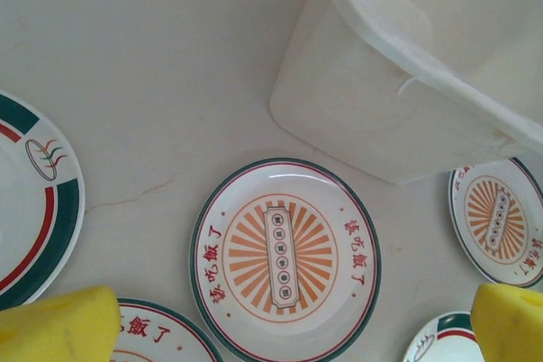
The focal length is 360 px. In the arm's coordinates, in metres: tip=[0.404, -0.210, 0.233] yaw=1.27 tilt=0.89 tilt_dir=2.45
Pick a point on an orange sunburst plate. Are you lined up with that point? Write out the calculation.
Orange sunburst plate: pixel (285, 263)
Going straight down, the gripper lands at: (180, 304)
Error right in the image ≈ 0.088 m
Error up in the image ≈ 0.034 m
Image right, in the arm's axes = (cos(yaw), sin(yaw)) = (cos(1.27), sin(1.27)) = (0.296, 0.955)
Image up, in the arm's axes = (-sin(yaw), cos(yaw)) = (-0.955, 0.296)
Move = error right × image right + error up × image up = 0.088 × (0.296, 0.955) + 0.034 × (-0.955, 0.296) = (-0.006, 0.094) m
New position = tip + move = (0.404, -0.210) + (-0.006, 0.094) = (0.398, -0.116) m
Length of the move = √((-0.006)² + 0.094²) = 0.094 m
Lined up (within 0.02 m)? 0.094 ≥ 0.02, so no
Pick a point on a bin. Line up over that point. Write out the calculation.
Bin: pixel (432, 73)
Going straight down, the gripper lands at: (180, 304)
Error right in the image ≈ 0.105 m
Error up in the image ≈ 0.124 m
Image right, in the arm's axes = (cos(yaw), sin(yaw)) = (cos(1.27), sin(1.27)) = (0.296, 0.955)
Image up, in the arm's axes = (-sin(yaw), cos(yaw)) = (-0.955, 0.296)
Move = error right × image right + error up × image up = 0.105 × (0.296, 0.955) + 0.124 × (-0.955, 0.296) = (-0.087, 0.137) m
New position = tip + move = (0.404, -0.210) + (-0.087, 0.137) = (0.317, -0.073) m
Length of the move = √((-0.087)² + 0.137²) = 0.162 m
Lined up to begin with (within 0.02 m)? 0.162 ≥ 0.02, so no
